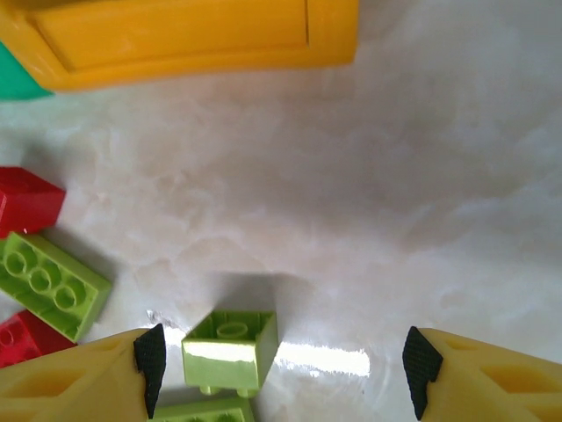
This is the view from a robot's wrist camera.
Query: Find the distance between the green lego at <231, 349> and the camera. Give it in cm.
Result: I'd estimate 13.1 centimeters.
Query: How much jaw opening does the green lego at <231, 349> require (cm)?
Result: About 3.8 centimeters, judging by the image.
Query: Distance between the green lego at <231, 349> and the green brick at <198, 411> please
Give it in cm.
Result: Looks like 5.6 centimeters.
